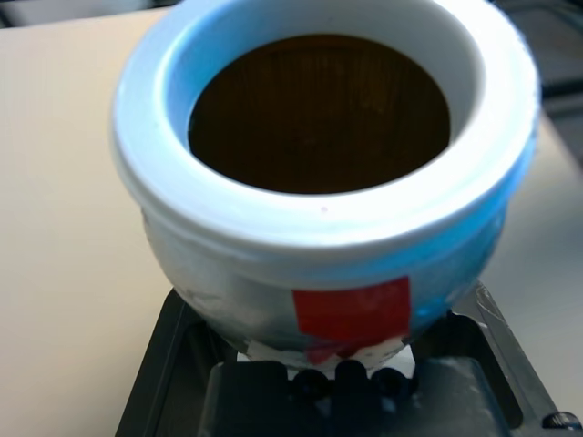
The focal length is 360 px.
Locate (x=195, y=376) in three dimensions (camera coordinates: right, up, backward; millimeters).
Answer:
(-22, -37, -84)

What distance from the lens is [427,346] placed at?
9.0 cm

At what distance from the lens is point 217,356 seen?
0.091m

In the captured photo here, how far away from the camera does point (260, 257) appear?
47 millimetres

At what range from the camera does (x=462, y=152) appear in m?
0.050

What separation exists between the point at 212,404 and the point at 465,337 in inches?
2.27

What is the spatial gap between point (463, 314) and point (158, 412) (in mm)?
66

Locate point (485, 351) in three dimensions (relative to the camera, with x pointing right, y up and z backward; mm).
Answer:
(41, -28, -75)

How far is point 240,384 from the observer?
6.0 cm

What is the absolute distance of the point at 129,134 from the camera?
5.4 centimetres

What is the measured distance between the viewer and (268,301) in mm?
55

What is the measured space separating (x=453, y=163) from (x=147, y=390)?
0.226 feet

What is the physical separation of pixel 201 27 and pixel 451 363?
0.249 ft

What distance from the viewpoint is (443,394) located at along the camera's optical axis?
0.190ft
